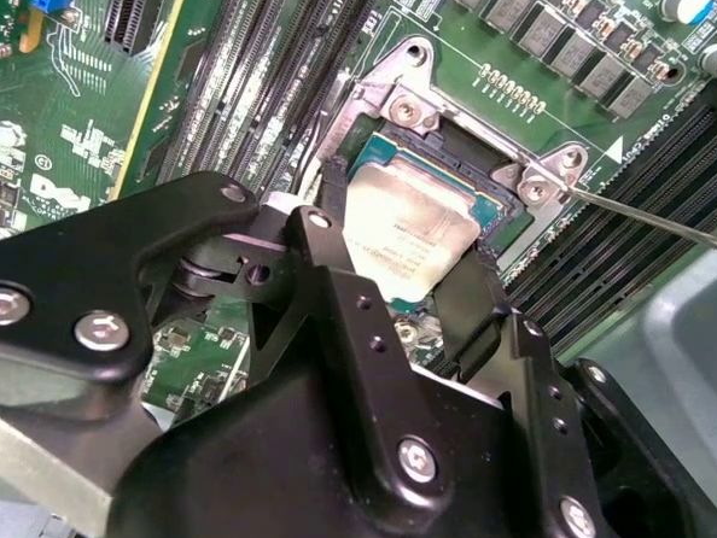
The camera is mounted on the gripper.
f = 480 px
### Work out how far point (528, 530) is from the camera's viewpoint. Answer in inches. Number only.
2.6

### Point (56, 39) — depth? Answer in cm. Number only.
12.8

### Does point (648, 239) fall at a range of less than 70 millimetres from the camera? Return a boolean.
False

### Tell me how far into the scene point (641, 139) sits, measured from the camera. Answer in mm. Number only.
136

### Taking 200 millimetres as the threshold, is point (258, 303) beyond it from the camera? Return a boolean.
False

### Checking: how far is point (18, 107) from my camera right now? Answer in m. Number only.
0.140

